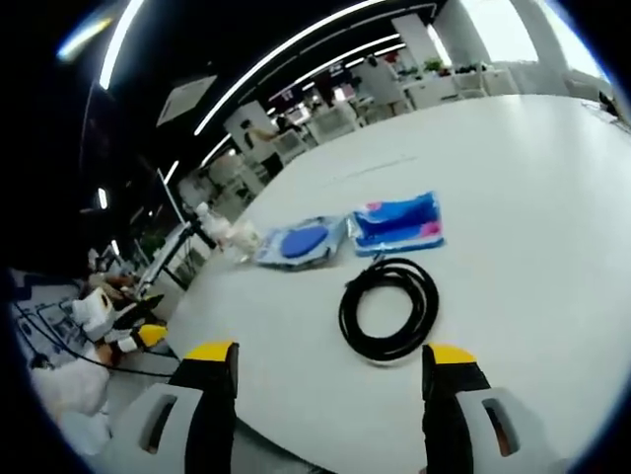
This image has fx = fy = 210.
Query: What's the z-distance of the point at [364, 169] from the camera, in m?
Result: 0.525 metres.
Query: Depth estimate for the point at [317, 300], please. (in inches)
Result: 10.9 inches.
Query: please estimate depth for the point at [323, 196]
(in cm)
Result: 52.7 centimetres.
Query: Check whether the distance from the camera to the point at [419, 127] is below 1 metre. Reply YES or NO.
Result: YES.
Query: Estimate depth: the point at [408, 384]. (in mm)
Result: 145 millimetres.
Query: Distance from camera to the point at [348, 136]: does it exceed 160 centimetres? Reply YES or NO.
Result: NO.
